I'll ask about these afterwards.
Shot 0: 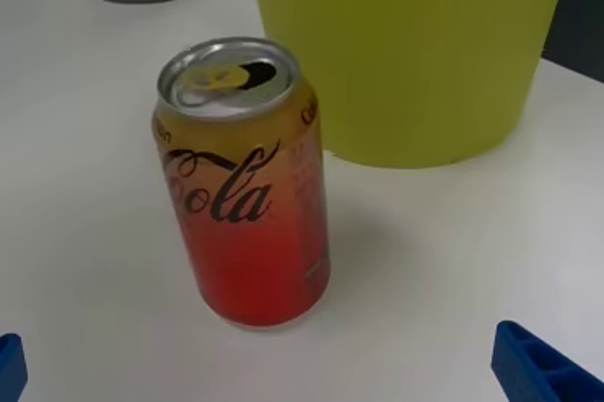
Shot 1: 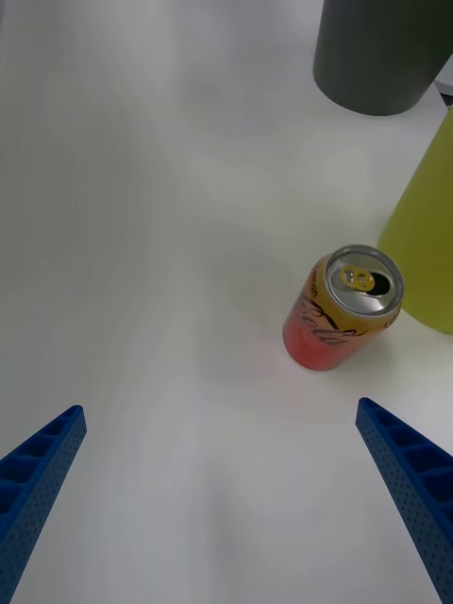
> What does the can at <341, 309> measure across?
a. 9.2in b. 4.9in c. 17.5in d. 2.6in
d
